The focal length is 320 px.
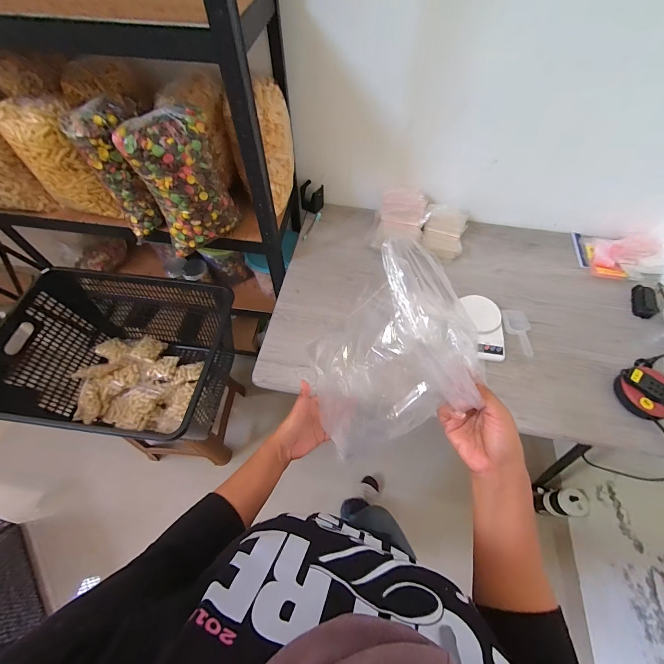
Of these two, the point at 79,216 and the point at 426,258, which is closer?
the point at 426,258

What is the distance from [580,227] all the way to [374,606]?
3.968ft

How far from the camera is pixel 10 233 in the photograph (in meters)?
1.04

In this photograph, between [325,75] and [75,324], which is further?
[75,324]

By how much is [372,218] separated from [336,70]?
15.49 inches

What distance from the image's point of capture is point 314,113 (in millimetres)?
890

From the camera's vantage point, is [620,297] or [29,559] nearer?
[620,297]

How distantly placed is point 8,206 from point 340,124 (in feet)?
3.18

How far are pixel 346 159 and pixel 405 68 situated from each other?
266mm

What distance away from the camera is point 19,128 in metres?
0.70

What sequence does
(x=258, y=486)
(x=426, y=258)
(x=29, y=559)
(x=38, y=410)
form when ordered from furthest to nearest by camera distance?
(x=29, y=559) → (x=38, y=410) → (x=258, y=486) → (x=426, y=258)

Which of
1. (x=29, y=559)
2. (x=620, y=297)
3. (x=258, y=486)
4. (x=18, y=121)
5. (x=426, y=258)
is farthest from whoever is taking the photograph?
(x=29, y=559)

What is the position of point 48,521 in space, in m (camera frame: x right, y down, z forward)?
(-1.197, 0.803, 1.344)

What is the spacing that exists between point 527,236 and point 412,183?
416 millimetres

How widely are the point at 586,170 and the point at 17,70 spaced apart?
1571 millimetres

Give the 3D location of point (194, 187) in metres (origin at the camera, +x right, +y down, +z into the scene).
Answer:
(-0.309, -0.324, 0.714)

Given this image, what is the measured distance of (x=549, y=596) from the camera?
1.100 feet

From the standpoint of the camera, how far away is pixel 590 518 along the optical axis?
1.08m

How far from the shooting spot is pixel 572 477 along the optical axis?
1.18 metres

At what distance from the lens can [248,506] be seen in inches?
18.14

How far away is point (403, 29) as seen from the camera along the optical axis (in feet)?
2.46

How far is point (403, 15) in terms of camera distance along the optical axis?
732 millimetres

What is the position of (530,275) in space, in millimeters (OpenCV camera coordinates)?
(577, -166, 924)
